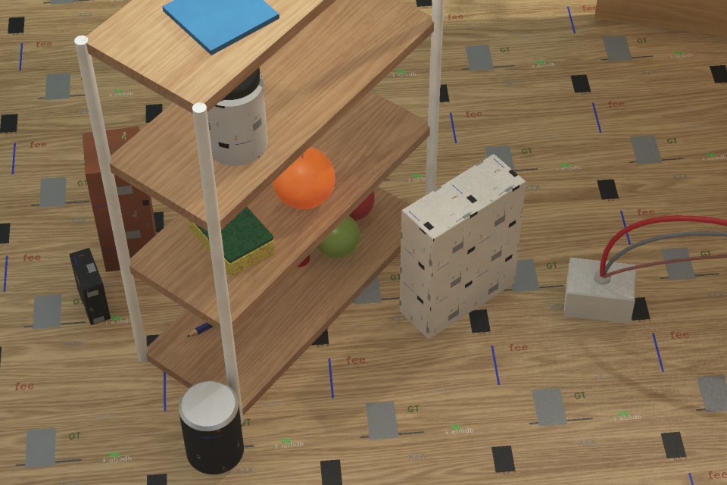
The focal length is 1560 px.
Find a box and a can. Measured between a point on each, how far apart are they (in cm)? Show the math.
Box: pixel (90, 286), depth ~ 207.2 cm
Can: pixel (211, 427), depth ~ 189.4 cm
Offset in the image plane ~ 24.5 cm
Depth offset = 207.2 - 189.4 = 17.8 cm
Distance = sqrt(offset in the image plane**2 + depth offset**2) = sqrt(24.5**2 + 17.8**2) = 30.3 cm
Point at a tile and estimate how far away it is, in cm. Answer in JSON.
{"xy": [219, 20], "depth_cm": 165.7}
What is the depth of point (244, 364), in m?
2.068
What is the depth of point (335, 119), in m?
1.846
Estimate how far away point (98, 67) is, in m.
2.452
